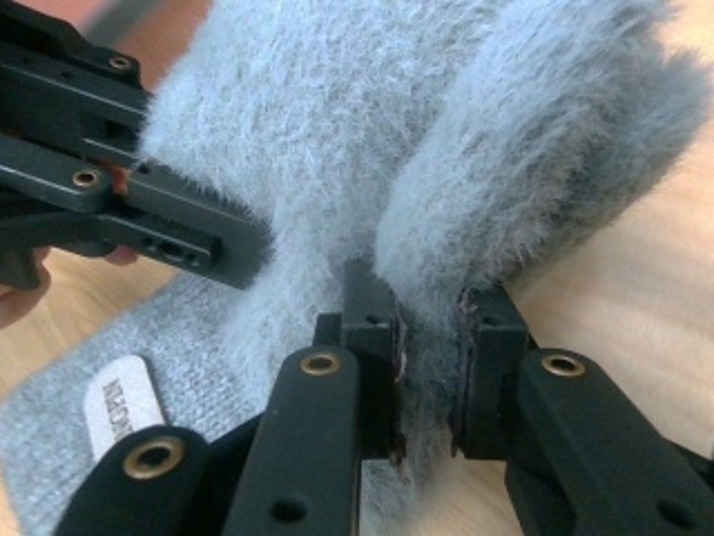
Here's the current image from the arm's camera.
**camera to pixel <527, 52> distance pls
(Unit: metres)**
0.08

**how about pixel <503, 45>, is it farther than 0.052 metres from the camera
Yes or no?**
Yes.

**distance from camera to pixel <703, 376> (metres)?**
0.14

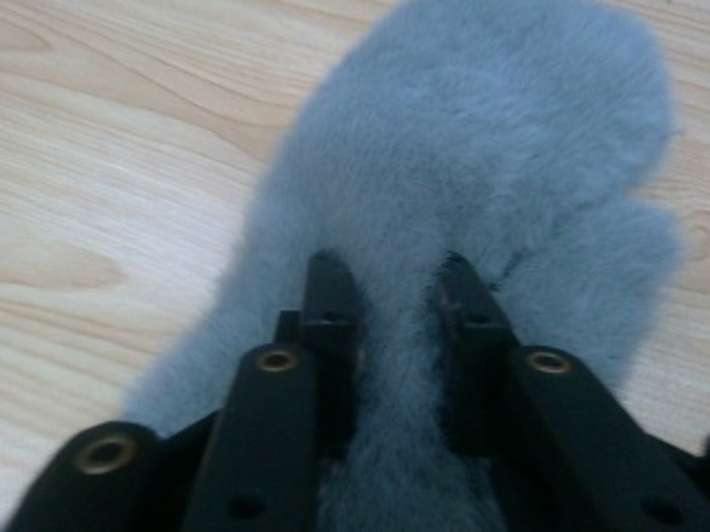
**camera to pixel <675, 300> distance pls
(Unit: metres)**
0.12

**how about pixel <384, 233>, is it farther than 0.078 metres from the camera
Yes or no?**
Yes.

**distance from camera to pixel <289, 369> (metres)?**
0.07

